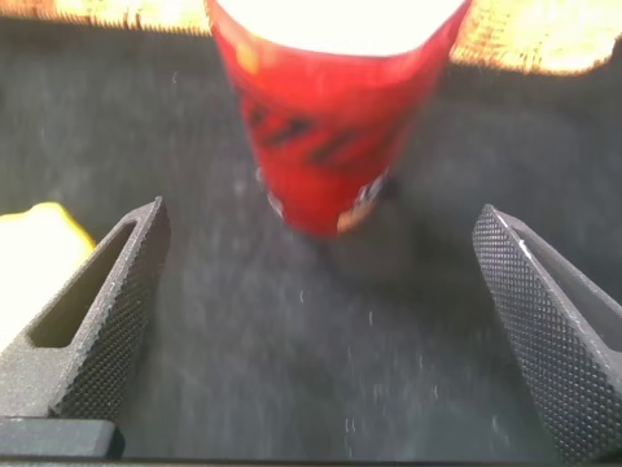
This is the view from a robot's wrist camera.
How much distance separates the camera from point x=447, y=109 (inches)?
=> approximately 9.1in
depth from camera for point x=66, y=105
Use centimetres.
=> approximately 22.6cm
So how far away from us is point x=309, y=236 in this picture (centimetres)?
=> approximately 21.4cm
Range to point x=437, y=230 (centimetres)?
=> approximately 21.7cm
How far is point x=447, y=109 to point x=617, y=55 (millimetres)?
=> approximately 102mm
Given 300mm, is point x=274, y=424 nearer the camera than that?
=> yes
